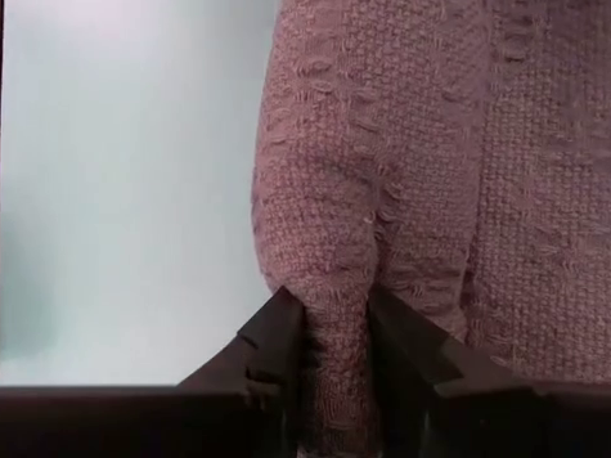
Question: Distance from camera to the spot at pixel (291, 405): does it exceed 4 cm?
Answer: yep

Question: Compute the depth of the spot at pixel (601, 275) in camera coordinates.
Answer: 10.1 cm

Question: What distance is there between the spot at pixel (544, 245) and the spot at pixel (601, 275)?
Answer: 1.4 cm

Question: Depth of the spot at pixel (421, 169) from the viewer?
Answer: 10.0 cm

Question: Please report the distance between the lens and the spot at pixel (373, 228).
Answer: 9.6 cm

Question: Work out how far the spot at pixel (544, 245) is from the camera's viewpoint.
Answer: 10.3 cm

Question: The spot at pixel (483, 304) — depth?
Answer: 10.4 cm

